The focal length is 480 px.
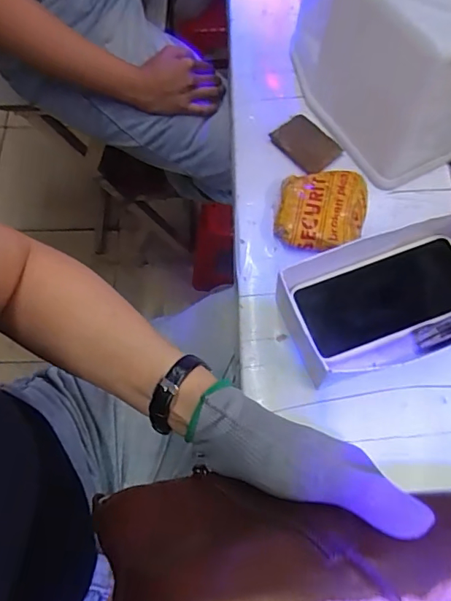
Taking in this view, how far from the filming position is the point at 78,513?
0.390 metres

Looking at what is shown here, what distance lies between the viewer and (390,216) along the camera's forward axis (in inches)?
19.56

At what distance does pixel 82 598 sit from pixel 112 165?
860 mm

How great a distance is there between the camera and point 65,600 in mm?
366

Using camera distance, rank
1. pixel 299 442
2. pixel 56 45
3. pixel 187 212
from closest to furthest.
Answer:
pixel 299 442, pixel 56 45, pixel 187 212

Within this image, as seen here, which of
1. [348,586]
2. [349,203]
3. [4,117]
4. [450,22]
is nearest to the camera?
[348,586]

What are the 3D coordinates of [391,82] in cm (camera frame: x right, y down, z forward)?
(15.2, -20.1, 43.8)

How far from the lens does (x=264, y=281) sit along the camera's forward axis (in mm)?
465

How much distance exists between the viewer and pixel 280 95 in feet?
1.848

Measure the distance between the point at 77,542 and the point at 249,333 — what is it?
22.4cm

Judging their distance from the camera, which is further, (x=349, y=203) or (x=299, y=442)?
(x=349, y=203)

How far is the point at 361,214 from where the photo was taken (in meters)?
0.480

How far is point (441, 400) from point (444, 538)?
0.212m

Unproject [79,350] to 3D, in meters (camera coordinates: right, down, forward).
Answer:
(-0.098, 0.034, 0.321)

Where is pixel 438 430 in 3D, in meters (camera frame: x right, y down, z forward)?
(0.181, 0.111, 0.406)

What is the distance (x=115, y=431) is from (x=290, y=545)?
0.296 meters

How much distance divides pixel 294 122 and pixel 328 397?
31.0 cm

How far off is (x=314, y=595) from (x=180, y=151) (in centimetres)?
64.5

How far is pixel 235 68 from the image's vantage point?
0.589 m

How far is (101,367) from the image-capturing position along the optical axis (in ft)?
1.050

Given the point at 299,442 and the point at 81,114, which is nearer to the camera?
the point at 299,442

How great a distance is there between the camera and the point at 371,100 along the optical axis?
0.474 meters

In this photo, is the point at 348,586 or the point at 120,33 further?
the point at 120,33
